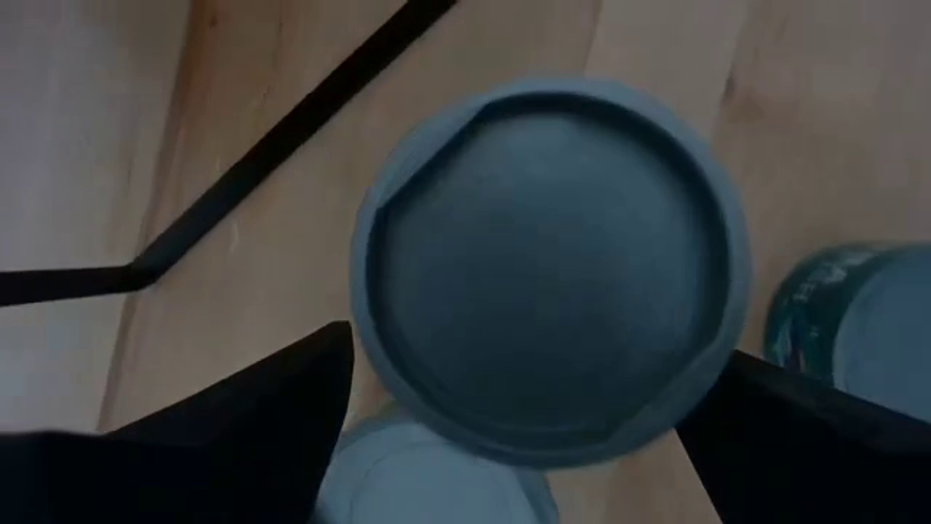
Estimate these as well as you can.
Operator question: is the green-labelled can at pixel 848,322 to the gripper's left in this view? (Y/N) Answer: N
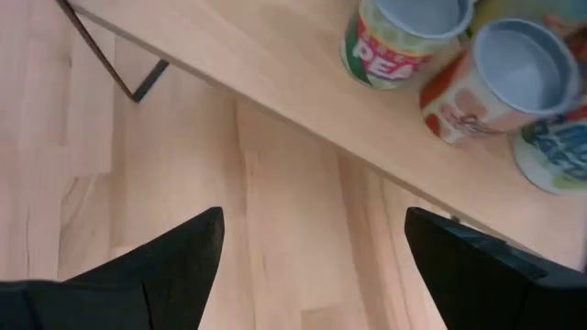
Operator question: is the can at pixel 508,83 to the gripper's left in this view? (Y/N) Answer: N
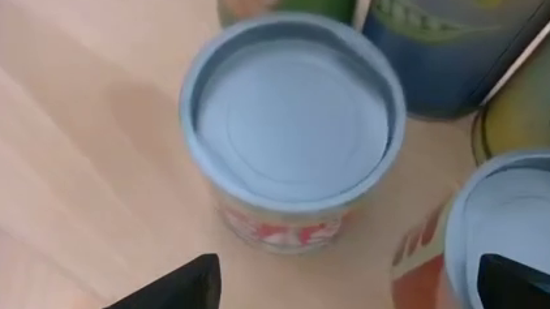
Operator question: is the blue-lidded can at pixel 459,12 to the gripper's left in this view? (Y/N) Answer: N
